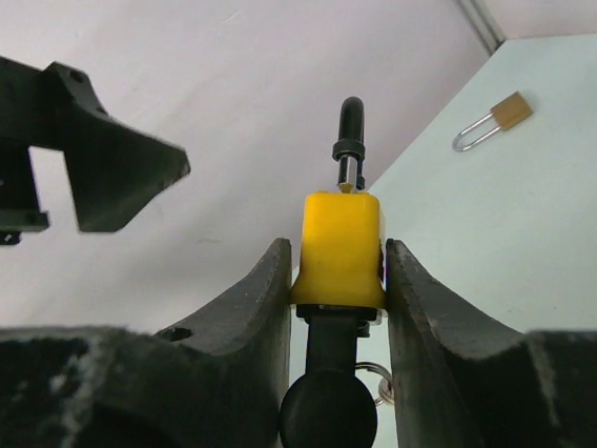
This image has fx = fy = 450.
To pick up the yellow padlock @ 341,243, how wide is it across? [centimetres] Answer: Maybe 2.2 centimetres.
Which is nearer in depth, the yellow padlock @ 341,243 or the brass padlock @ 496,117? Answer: It looks like the yellow padlock is nearer.
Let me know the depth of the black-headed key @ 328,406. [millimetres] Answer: Approximately 100 millimetres.
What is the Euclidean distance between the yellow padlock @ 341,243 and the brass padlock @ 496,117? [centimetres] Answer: Best guess: 55.4 centimetres.
